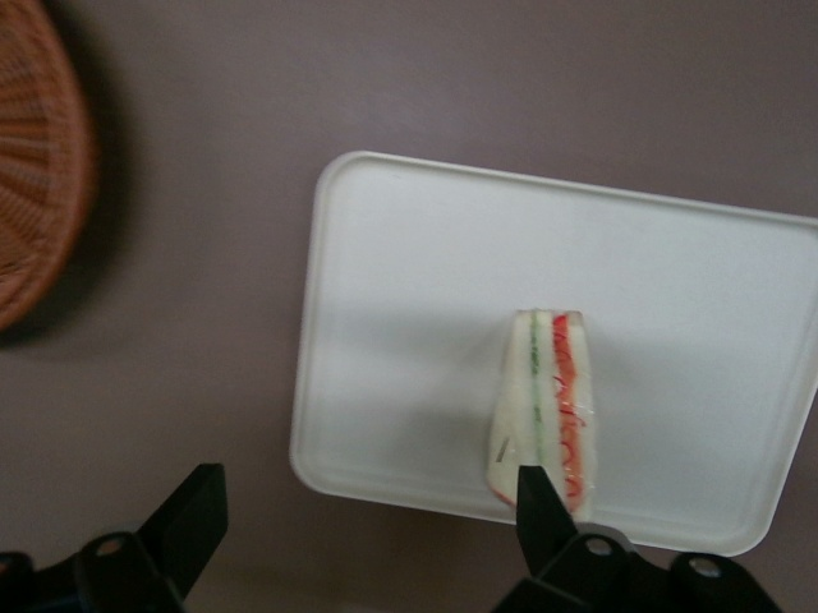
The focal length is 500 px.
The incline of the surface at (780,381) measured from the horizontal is 0°.
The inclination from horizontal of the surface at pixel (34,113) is 3°.
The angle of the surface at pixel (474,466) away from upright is 90°.
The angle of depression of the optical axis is 78°.
